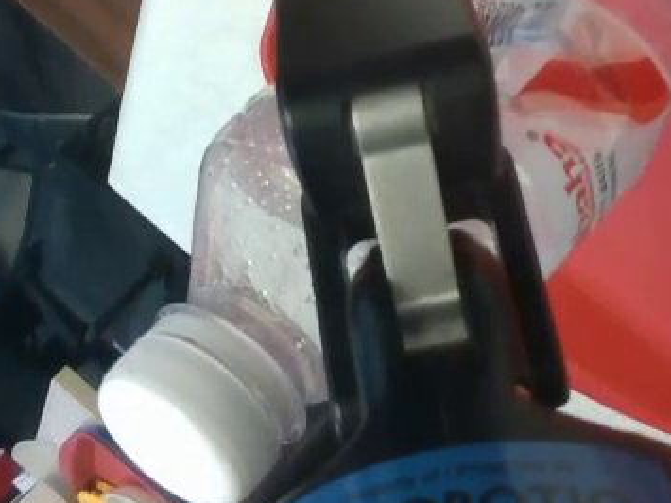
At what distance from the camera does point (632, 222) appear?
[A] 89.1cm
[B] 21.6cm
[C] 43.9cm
C

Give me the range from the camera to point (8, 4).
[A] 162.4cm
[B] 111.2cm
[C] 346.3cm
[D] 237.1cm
D

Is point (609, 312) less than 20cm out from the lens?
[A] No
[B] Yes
A

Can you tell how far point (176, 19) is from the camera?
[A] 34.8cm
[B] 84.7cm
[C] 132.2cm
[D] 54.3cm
D

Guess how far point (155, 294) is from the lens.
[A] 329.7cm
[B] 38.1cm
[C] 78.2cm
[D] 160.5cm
D

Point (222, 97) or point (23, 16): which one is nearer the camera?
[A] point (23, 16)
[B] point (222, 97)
B

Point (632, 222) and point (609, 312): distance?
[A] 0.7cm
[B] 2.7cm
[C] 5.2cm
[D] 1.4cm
C

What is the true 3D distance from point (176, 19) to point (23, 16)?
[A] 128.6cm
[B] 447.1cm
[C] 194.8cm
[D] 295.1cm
C

